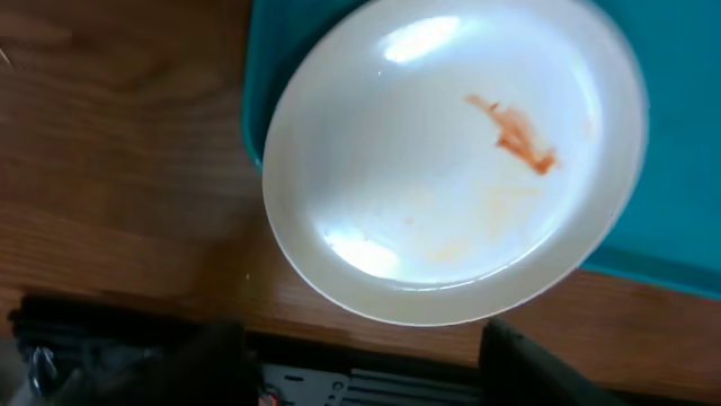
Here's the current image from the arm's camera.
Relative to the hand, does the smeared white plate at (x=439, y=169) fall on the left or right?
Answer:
right
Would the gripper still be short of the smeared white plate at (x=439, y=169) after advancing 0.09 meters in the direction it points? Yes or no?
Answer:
yes
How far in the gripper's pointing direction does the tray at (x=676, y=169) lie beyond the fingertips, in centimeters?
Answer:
roughly 12.5 centimeters
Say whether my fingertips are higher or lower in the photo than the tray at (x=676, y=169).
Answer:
lower
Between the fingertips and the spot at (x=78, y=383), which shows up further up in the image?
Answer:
the fingertips
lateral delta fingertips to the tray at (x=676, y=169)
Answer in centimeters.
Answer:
right 18.1 centimeters
